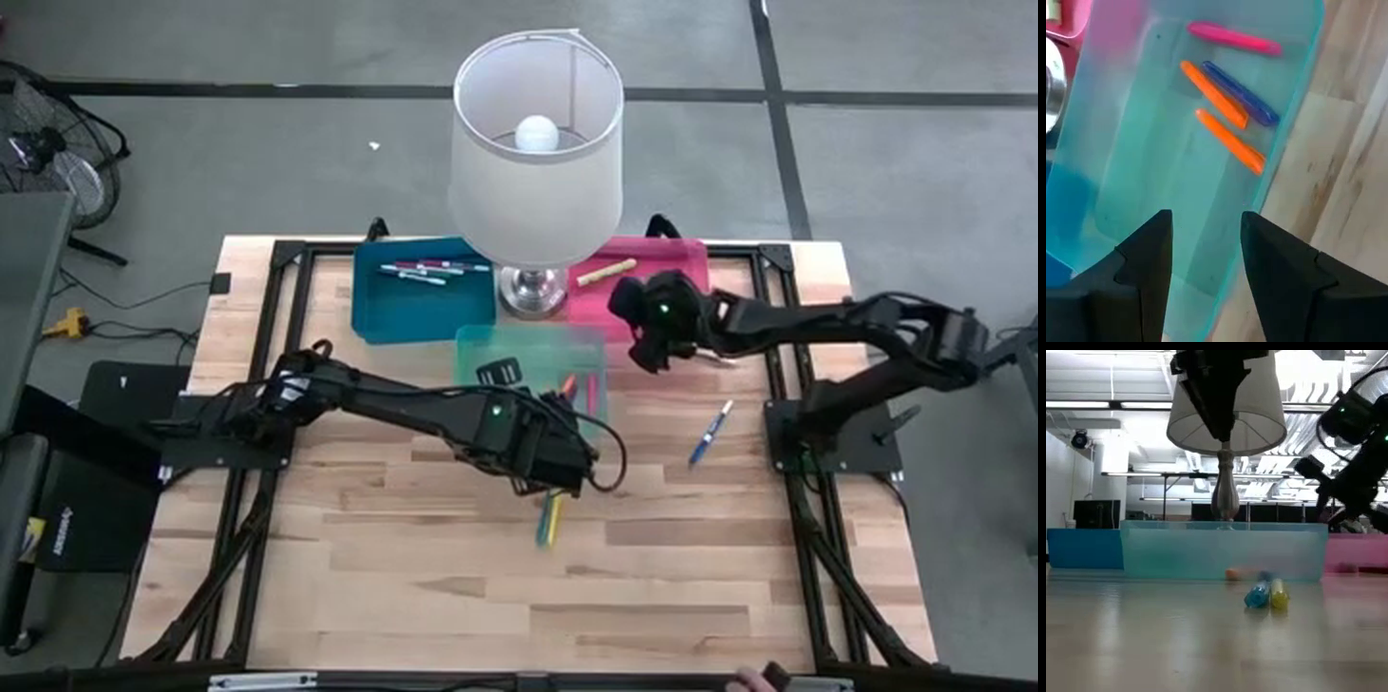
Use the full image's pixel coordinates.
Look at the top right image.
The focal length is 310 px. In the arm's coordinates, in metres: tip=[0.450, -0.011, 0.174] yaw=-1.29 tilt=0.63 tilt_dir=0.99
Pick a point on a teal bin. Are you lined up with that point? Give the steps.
Teal bin: pixel (1162, 171)
Going straight down, the gripper lands at: (1281, 216)
Offset right in the picture ≈ -0.111 m
Offset up in the picture ≈ 0.044 m
Picture right, in the arm's axes = (cos(yaw), sin(yaw)) = (cos(-1.29), sin(-1.29)) = (0.277, -0.961)
Picture up, in the arm's axes = (-sin(yaw), cos(yaw)) = (0.961, 0.277)
Move = offset right × picture right + offset up × picture up = -0.111 × (0.277, -0.961) + 0.044 × (0.961, 0.277) = (0.012, 0.119) m
New position = tip + move = (0.450, -0.011) + (0.012, 0.119) = (0.462, 0.108) m
Length of the move = √(0.012² + 0.119²) = 0.120 m
Lined up (within 0.02 m)? 0.120 ≥ 0.02, so no
